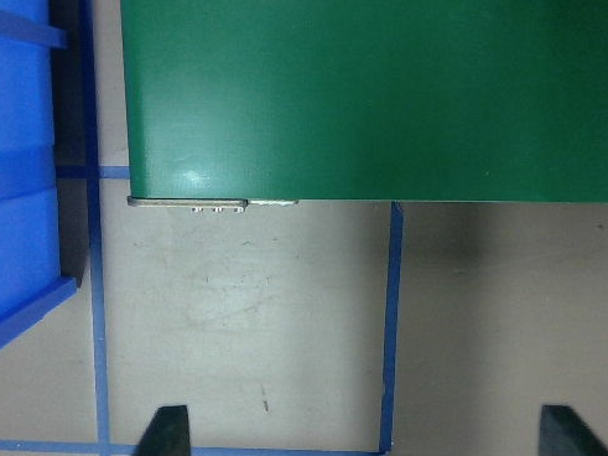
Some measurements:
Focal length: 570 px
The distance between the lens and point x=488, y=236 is 45cm.
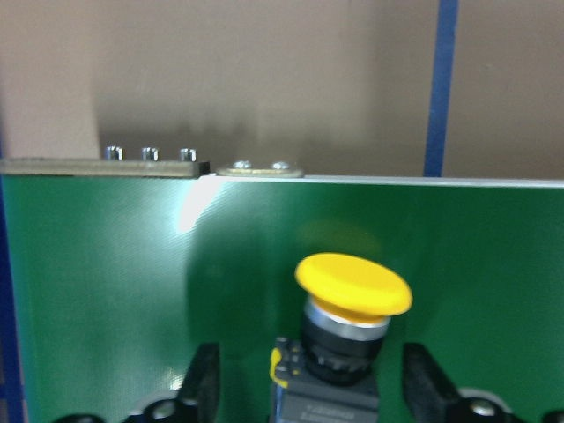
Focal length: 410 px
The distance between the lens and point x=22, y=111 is 23cm.
